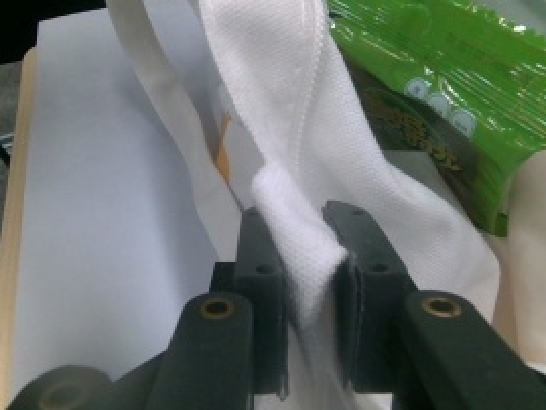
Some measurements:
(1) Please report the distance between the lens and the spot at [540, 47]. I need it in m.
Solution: 0.101 metres from the camera.
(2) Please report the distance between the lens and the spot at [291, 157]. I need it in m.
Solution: 0.113 metres from the camera.
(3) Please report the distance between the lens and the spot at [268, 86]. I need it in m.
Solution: 0.107 metres from the camera.
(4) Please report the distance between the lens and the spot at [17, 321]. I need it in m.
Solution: 0.233 metres from the camera.
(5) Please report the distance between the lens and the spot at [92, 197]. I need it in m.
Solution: 0.278 metres from the camera.
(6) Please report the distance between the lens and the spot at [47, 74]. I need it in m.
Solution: 0.354 metres from the camera.
